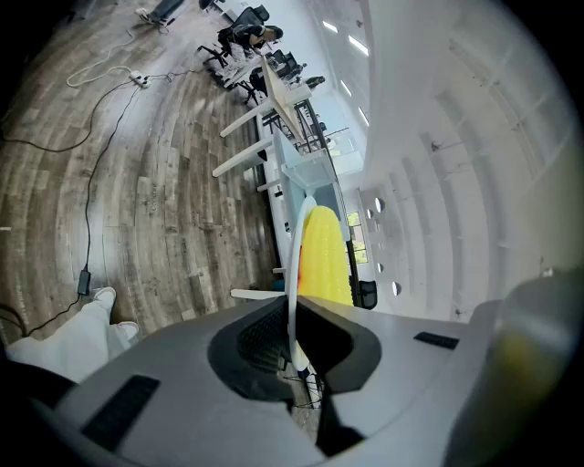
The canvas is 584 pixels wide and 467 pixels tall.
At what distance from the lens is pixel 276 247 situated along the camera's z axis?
1.934m

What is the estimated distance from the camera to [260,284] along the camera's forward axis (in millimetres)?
1497

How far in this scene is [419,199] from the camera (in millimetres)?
3785

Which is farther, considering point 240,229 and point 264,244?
point 264,244

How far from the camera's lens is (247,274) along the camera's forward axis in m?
1.361

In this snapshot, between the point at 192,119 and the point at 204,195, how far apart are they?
0.835 meters

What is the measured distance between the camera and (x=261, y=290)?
58.72 inches

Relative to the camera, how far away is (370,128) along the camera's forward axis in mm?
2732

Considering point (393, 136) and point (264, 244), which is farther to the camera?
point (393, 136)

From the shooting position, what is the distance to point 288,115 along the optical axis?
126.6cm

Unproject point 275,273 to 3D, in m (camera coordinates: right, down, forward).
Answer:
(-0.224, 0.540, 1.788)

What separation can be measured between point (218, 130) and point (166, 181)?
0.950 meters

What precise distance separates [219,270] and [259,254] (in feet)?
1.880

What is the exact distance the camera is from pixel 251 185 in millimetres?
1684

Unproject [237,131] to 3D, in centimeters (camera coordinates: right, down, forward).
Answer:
(-74.2, -138.6, 157.2)

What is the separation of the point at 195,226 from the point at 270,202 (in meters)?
1.162

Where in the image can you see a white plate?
(295, 273)

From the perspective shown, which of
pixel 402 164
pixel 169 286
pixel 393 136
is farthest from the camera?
pixel 402 164
